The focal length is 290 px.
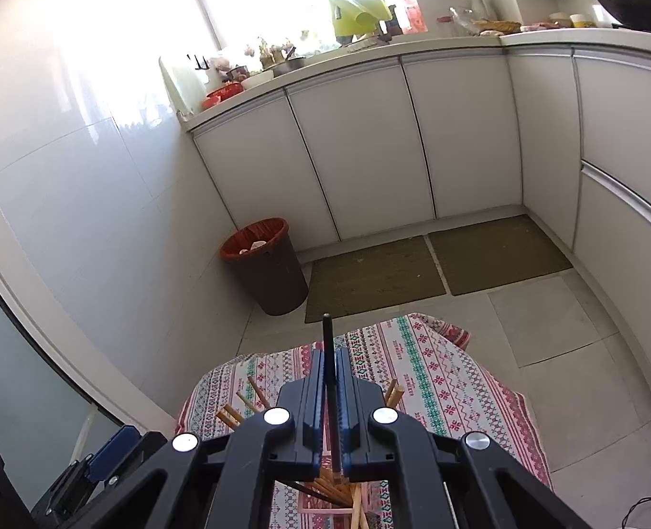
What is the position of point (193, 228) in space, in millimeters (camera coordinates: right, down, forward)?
(-447, -129, 925)

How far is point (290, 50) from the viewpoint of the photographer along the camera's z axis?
1256 mm

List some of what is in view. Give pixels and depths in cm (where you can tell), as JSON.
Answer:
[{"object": "holder", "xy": [331, 504]}, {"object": "black chopstick", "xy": [329, 353], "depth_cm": 11.3}]

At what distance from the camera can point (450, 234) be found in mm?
1165

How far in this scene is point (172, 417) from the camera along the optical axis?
19.72 inches

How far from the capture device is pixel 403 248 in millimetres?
1195

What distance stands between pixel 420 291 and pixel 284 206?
60.9 cm

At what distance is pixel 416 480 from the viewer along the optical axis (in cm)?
5.0

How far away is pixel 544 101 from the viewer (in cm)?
61.6

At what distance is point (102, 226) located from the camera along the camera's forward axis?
55.2 cm

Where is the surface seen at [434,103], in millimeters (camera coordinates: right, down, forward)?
(373, -567, 865)

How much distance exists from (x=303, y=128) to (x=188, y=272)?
62.4 cm

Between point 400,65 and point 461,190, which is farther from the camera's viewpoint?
point 461,190

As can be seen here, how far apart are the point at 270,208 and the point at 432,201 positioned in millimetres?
642

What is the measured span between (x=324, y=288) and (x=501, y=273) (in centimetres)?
66.6

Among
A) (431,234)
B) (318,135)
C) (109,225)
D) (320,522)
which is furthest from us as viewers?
(431,234)

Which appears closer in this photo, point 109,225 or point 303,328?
point 109,225

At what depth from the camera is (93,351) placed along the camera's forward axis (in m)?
0.373
